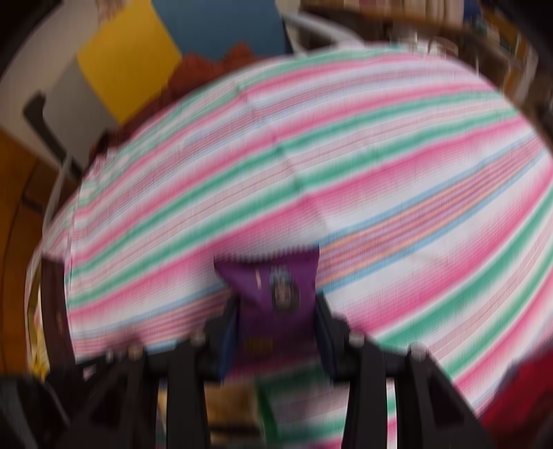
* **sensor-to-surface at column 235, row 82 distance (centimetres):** 23.9
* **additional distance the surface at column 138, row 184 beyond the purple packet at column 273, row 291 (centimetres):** 12.7
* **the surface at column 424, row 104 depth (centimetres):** 16.3
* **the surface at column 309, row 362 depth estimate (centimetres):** 12.4
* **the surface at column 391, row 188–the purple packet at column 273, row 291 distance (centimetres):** 12.2
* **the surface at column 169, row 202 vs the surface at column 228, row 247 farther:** surface at column 169, row 202
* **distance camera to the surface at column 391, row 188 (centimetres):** 14.8
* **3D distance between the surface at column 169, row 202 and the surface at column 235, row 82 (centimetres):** 19.8
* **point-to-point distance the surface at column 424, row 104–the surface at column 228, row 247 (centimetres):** 26.8
